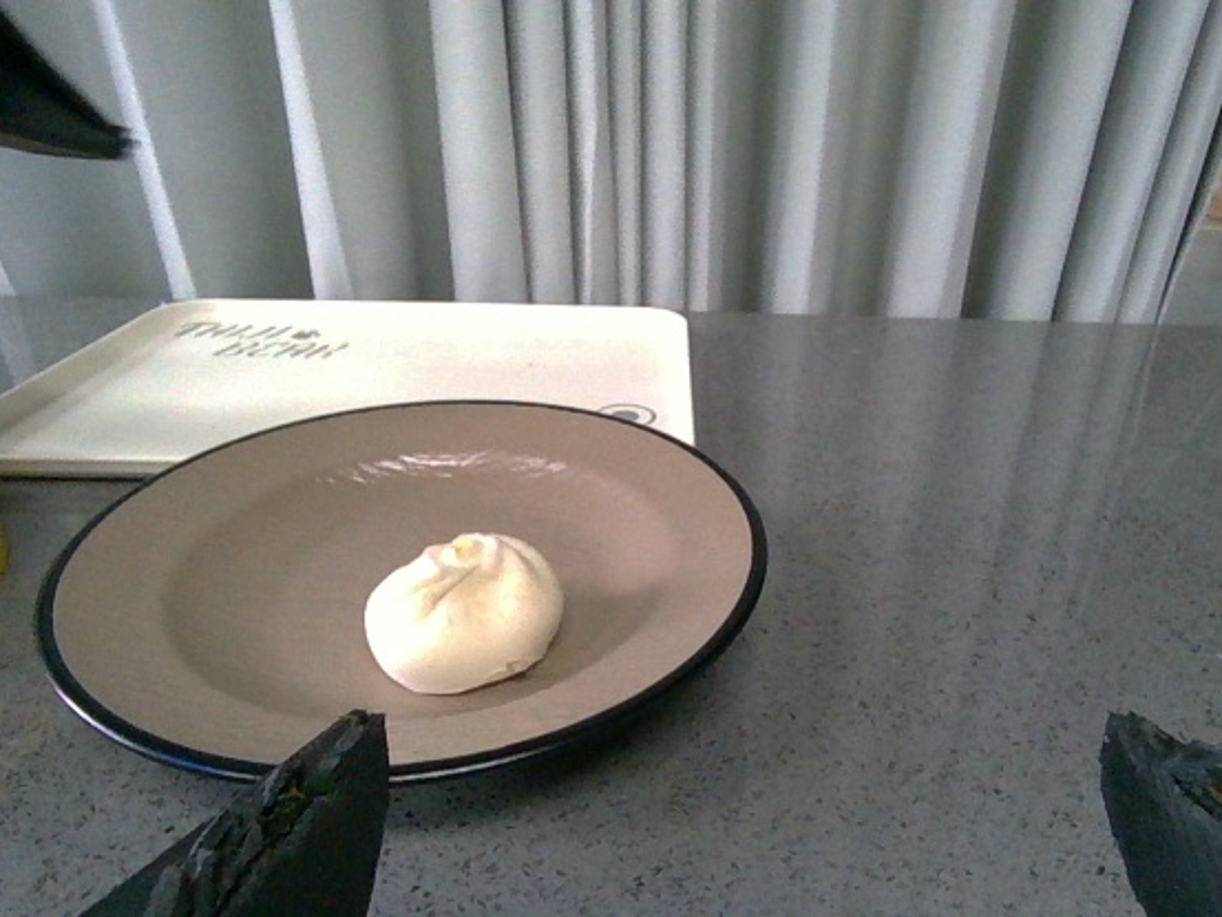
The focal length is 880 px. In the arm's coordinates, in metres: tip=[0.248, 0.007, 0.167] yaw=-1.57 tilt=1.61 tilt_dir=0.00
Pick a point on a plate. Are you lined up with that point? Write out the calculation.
Plate: pixel (213, 597)
Going straight down, the gripper lands: below the image
Error right in the image ≈ -0.156 m
Error up in the image ≈ 0.170 m
Image right, in the arm's axes = (cos(yaw), sin(yaw)) = (cos(-1.57), sin(-1.57)) = (0.001, -1.000)
Image up, in the arm's axes = (-sin(yaw), cos(yaw)) = (1.000, 0.001)
Move = error right · image right + error up · image up = -0.156 · (0.001, -1.000) + 0.170 · (1.000, 0.001) = (0.170, 0.156) m
Target = tip + move = (0.248, 0.007) + (0.170, 0.156) = (0.418, 0.163) m
Distance to move = √(0.170² + 0.156²) = 0.231 m
Lined up (within 0.02 m)? 0.231 ≥ 0.02, so no
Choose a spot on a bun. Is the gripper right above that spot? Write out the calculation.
Bun: pixel (465, 610)
Going straight down, the gripper lands: below the image
Error right in the image ≈ -0.062 m
Error up in the image ≈ 0.131 m
Image right, in the arm's axes = (cos(yaw), sin(yaw)) = (cos(-1.57), sin(-1.57)) = (0.001, -1.000)
Image up, in the arm's axes = (-sin(yaw), cos(yaw)) = (1.000, 0.001)
Move = error right · image right + error up · image up = -0.062 · (0.001, -1.000) + 0.131 · (1.000, 0.001) = (0.131, 0.062) m
Target = tip + move = (0.248, 0.007) + (0.131, 0.062) = (0.379, 0.069) m
Distance to move = √(0.131² + 0.062²) = 0.145 m
Lined up (within 0.02 m)? 0.145 ≥ 0.02, so no
